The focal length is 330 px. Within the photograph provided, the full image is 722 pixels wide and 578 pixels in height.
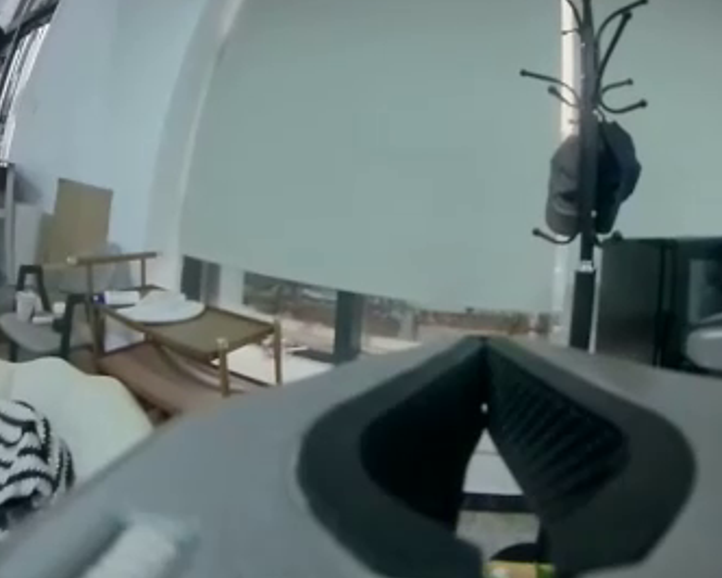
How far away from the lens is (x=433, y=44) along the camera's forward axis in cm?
105.3

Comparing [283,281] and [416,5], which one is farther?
[283,281]

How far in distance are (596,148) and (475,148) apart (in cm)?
59.2

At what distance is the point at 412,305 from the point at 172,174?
124.0 centimetres

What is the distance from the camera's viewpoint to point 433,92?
1.091 meters

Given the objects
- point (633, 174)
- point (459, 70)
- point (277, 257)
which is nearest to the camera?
point (633, 174)

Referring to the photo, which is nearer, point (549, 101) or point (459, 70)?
point (549, 101)

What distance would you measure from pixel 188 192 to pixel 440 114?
4.131 ft

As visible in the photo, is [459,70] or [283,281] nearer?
[459,70]

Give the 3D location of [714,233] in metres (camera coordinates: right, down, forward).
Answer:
(1.317, -0.090, 0.788)

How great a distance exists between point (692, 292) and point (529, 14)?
1.246 m

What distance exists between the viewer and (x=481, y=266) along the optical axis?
3.766 ft

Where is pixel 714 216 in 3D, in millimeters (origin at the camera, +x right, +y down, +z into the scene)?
(1328, -160, 777)

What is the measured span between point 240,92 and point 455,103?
1043mm

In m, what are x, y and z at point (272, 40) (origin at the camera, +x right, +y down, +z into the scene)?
(-0.509, -1.135, 1.312)

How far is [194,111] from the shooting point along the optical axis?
4.770 ft

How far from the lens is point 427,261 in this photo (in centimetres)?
121.4

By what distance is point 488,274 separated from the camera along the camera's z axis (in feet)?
3.761

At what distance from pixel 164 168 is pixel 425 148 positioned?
119.3 cm

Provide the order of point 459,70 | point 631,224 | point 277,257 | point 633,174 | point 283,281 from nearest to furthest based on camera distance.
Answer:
point 633,174 < point 631,224 < point 459,70 < point 277,257 < point 283,281

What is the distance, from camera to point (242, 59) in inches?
54.44

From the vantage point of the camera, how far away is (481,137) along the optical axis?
106.0 centimetres

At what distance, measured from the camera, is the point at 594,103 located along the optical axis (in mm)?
519
